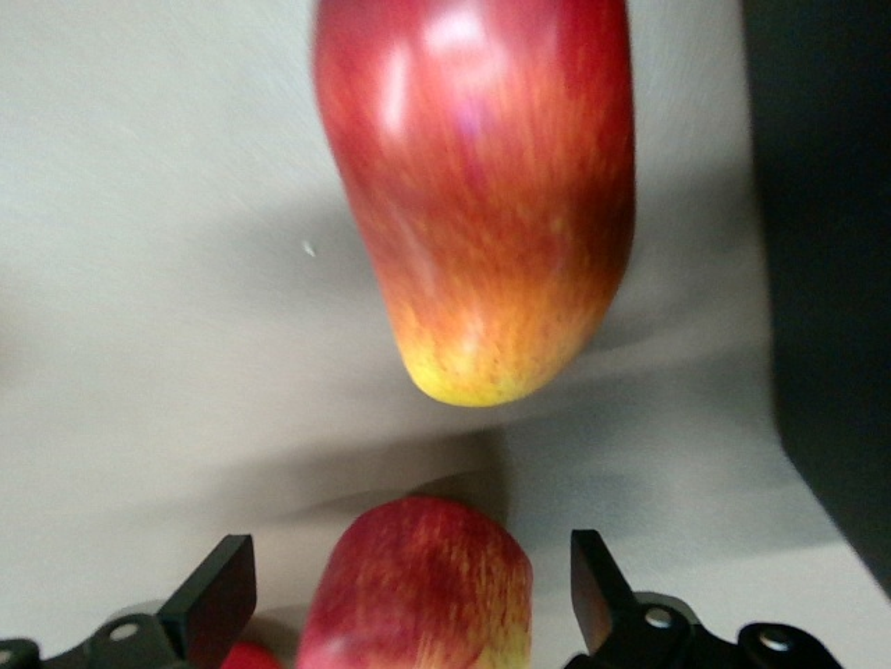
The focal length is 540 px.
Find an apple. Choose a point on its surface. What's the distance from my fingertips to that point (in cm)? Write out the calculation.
Where the fingertips would meet: at (415, 544), depth ~ 16.4 cm
Apple: at (478, 121), depth ~ 9.0 cm
Ahead = object depth - fingertip depth = 9.0 - 16.4 = -7.4 cm
Right of the fingertips ~ 1.5 cm
Down from the fingertips ~ -9.9 cm
Total distance = sqrt(ahead**2 + right**2 + down**2) = sqrt((-7.4)**2 + 1.5**2 + (-9.9)**2) = 12.5 cm
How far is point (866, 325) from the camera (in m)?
0.105
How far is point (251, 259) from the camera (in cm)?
16.0
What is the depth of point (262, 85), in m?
0.143
